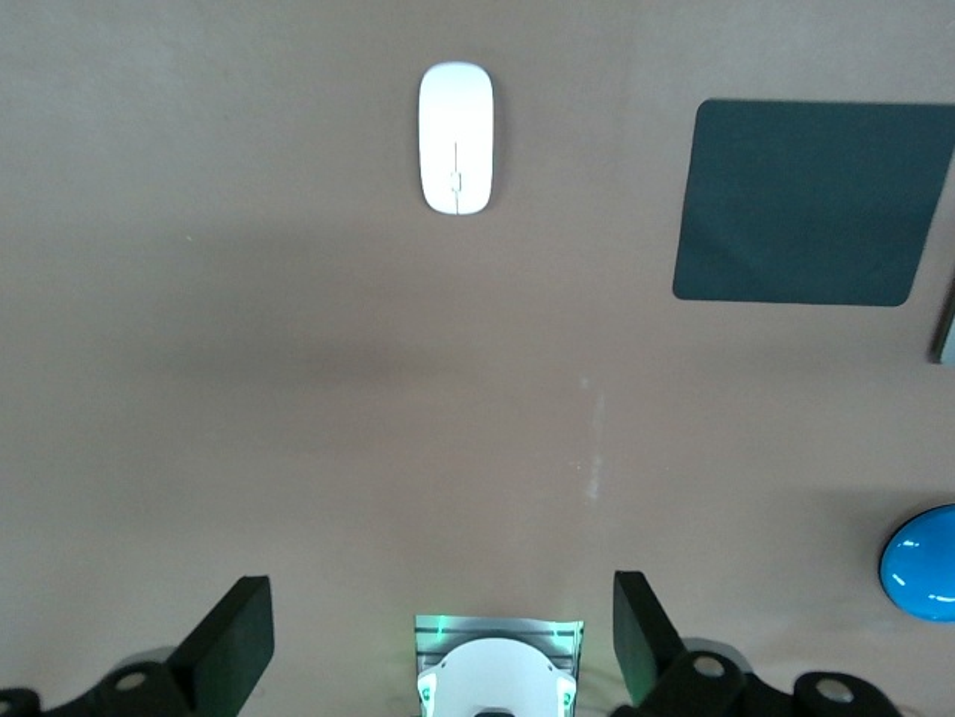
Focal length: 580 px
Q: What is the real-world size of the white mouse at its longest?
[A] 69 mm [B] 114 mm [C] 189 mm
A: B
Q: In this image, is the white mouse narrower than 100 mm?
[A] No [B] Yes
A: B
